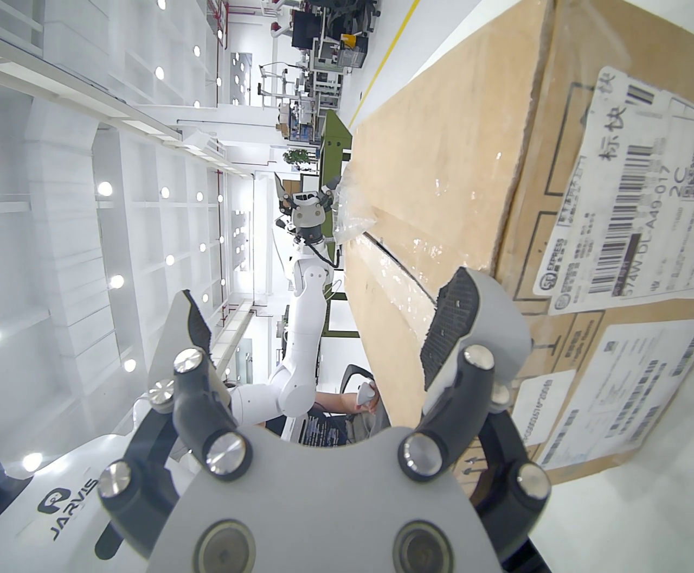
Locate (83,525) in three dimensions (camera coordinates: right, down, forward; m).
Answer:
(-0.266, 0.266, 0.234)

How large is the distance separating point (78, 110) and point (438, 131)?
553.5cm

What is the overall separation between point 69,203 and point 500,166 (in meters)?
5.294

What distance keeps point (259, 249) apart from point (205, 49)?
15.545 ft

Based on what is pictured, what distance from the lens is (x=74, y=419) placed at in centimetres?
344.5

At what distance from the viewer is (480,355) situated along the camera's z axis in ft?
0.235

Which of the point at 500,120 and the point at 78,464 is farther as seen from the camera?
the point at 78,464

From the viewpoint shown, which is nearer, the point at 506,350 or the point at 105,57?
the point at 506,350

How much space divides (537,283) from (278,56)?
734.8 centimetres

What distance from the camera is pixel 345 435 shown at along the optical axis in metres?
0.882

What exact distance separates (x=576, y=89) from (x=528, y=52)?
17 millimetres

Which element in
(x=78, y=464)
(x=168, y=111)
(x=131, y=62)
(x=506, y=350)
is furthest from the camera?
(x=168, y=111)

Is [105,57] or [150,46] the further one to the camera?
[150,46]

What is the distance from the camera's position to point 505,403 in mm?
72

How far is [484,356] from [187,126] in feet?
22.083

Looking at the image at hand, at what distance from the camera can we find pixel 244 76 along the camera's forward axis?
591.3cm

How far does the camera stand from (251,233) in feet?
22.200

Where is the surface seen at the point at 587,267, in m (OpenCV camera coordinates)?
(0.090, -0.003, 0.085)

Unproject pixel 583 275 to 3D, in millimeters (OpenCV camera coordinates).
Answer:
(89, 0, 86)

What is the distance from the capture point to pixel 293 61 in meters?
5.355

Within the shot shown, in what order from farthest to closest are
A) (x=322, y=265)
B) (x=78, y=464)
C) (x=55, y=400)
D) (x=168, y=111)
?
(x=168, y=111), (x=55, y=400), (x=322, y=265), (x=78, y=464)

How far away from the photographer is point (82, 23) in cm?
291.9

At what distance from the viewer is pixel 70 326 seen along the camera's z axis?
354.4cm
